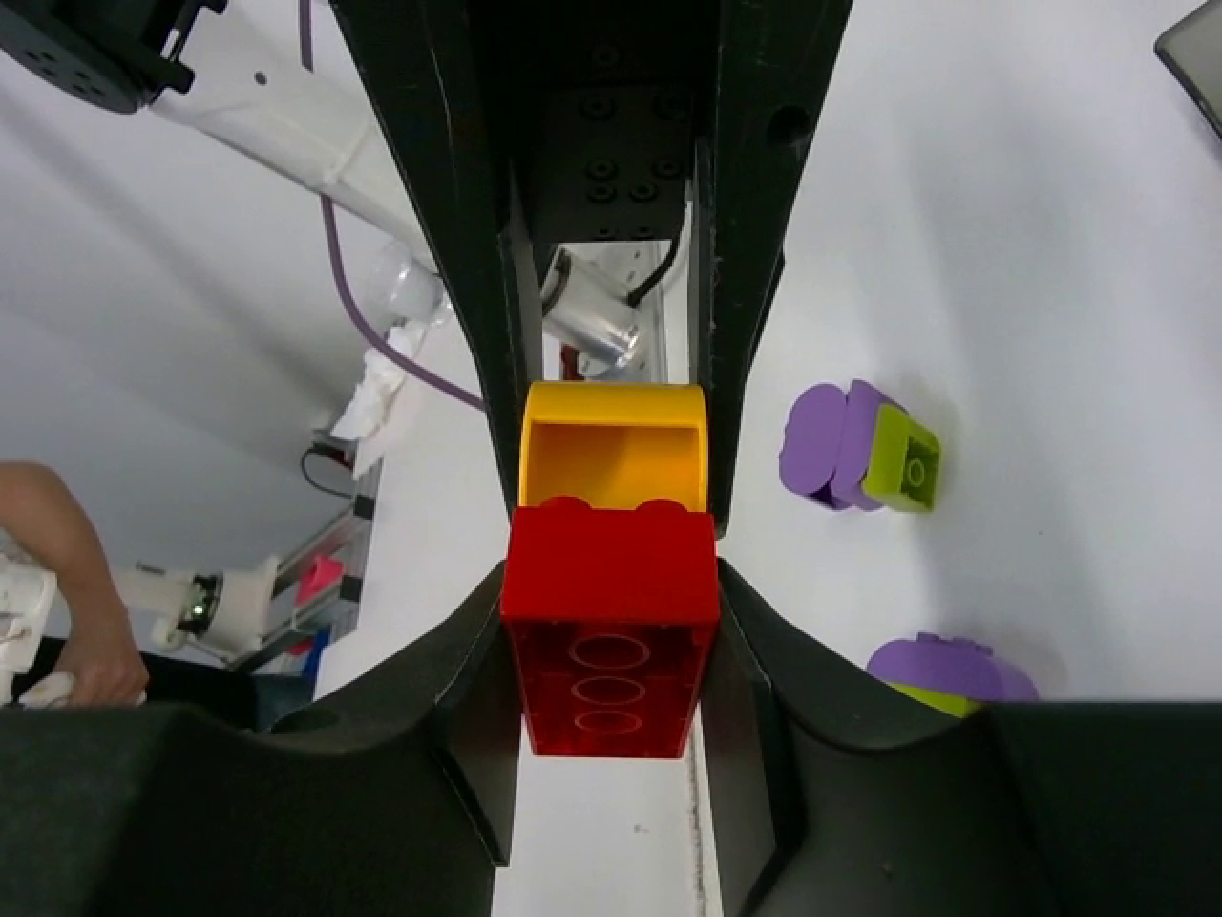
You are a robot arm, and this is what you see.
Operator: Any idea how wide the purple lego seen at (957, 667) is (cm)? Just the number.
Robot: 2.3
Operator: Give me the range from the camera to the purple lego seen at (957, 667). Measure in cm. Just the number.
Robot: 30.3
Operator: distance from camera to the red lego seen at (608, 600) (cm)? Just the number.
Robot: 10.8
